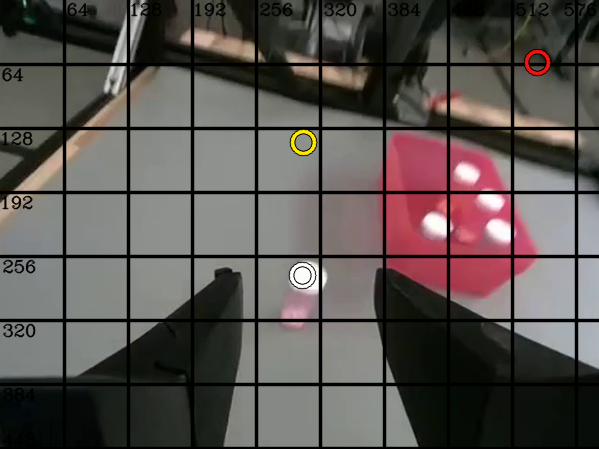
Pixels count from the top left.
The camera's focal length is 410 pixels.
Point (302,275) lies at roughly 30.1 centimetres from the camera.
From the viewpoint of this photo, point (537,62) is 390.4 centimetres away.
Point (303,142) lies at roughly 55.1 centimetres from the camera.
